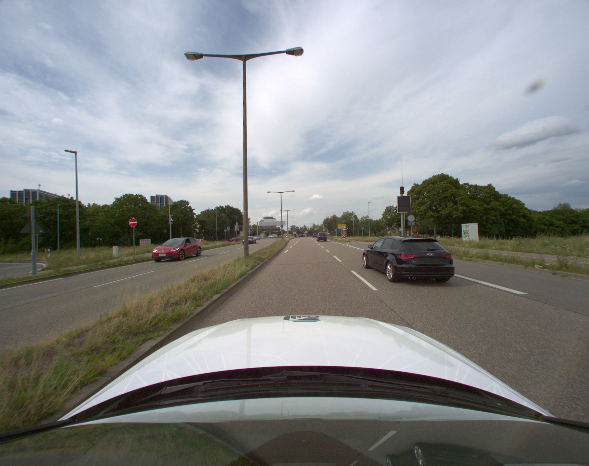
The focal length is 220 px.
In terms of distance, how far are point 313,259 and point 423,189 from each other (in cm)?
3661

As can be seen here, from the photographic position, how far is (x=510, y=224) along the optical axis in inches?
1980

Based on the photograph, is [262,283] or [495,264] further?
[495,264]

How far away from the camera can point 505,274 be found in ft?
25.8

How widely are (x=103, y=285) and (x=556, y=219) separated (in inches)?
4338

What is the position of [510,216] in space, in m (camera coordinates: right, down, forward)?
(46.68, -3.32, 48.51)

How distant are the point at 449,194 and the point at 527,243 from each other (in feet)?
82.7

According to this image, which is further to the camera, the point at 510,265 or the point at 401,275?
the point at 510,265

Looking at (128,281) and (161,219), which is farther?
(161,219)

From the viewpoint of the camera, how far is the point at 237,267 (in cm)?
816

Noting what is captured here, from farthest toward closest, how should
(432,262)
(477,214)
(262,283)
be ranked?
(477,214) → (262,283) → (432,262)

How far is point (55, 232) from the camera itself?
153 feet

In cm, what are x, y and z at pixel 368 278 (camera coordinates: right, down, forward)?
(229, 152, 719)

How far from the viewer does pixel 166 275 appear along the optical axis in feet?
29.0

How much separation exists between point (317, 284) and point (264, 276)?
7.30ft

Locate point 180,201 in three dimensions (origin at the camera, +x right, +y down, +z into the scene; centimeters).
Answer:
(-3002, -744, 5598)

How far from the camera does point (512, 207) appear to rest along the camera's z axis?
48619mm

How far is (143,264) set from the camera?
1431 cm

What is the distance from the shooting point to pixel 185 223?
191ft

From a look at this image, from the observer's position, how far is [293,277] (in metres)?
7.78

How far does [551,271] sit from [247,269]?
10910mm

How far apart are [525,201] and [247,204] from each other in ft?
255

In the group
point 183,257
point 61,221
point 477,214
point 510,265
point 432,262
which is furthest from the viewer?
point 61,221
